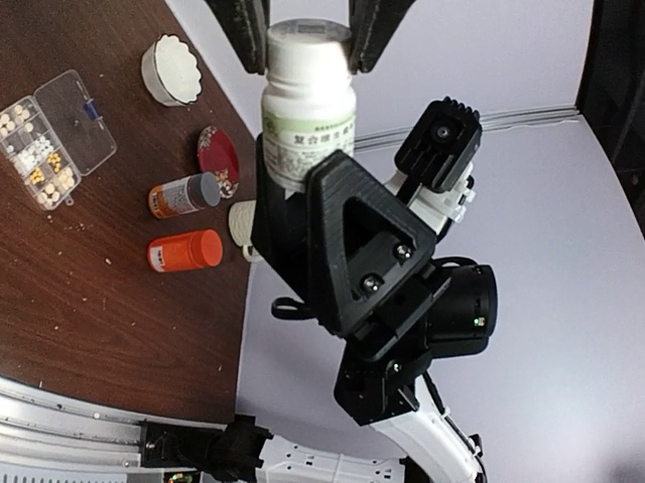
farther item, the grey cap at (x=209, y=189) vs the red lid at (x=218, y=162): red lid
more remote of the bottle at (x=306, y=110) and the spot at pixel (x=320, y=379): spot at pixel (x=320, y=379)
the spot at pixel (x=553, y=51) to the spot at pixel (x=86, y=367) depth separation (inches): 12.1
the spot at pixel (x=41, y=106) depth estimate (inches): 11.9
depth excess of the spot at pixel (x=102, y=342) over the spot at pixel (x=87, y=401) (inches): 1.9
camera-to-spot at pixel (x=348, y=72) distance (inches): 3.5
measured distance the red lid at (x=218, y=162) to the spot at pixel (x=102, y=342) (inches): 17.5
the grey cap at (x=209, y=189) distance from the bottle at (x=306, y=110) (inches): 16.0
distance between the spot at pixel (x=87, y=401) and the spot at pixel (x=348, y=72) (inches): 17.1
